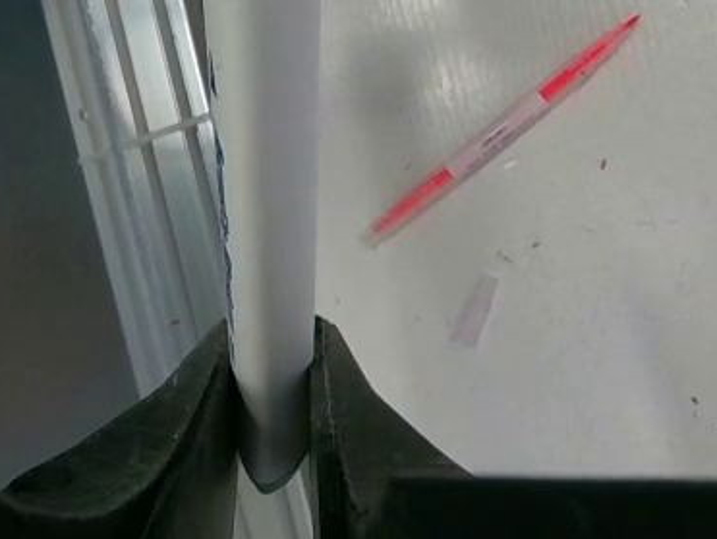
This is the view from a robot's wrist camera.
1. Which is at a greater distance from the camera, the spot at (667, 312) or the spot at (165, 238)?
Of the spot at (667, 312) and the spot at (165, 238), the camera is farther from the spot at (165, 238).
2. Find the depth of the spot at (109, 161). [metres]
The depth of the spot at (109, 161) is 0.401 m.
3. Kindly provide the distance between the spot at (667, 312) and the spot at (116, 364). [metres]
The actual distance between the spot at (667, 312) and the spot at (116, 364) is close to 0.288 m.
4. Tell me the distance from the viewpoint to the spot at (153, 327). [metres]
From where the picture was taken, the spot at (153, 327) is about 0.410 m away.
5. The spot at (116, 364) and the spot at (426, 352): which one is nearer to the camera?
In the depth comparison of the spot at (116, 364) and the spot at (426, 352), the closer one is the spot at (426, 352).
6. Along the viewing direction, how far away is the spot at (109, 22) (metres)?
The spot at (109, 22) lies at roughly 0.386 m from the camera.
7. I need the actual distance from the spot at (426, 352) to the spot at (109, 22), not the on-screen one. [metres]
Taking depth into account, the spot at (426, 352) and the spot at (109, 22) are 0.235 m apart.
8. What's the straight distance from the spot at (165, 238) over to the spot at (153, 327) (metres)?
The direct distance between the spot at (165, 238) and the spot at (153, 327) works out to 0.051 m.
